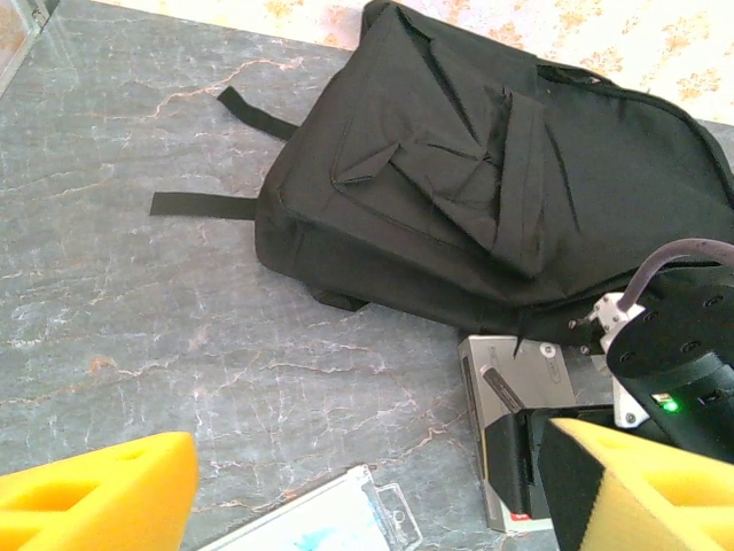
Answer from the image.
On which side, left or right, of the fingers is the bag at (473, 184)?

Right.

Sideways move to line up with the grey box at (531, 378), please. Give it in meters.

Right 0.137 m.

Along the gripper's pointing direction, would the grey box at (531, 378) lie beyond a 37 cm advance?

No.

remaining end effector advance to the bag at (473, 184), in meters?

0.302 m.

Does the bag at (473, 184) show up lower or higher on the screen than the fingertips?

Higher.

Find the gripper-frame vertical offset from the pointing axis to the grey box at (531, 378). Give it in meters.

Down 0.167 m.

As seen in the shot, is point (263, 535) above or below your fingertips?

Below.

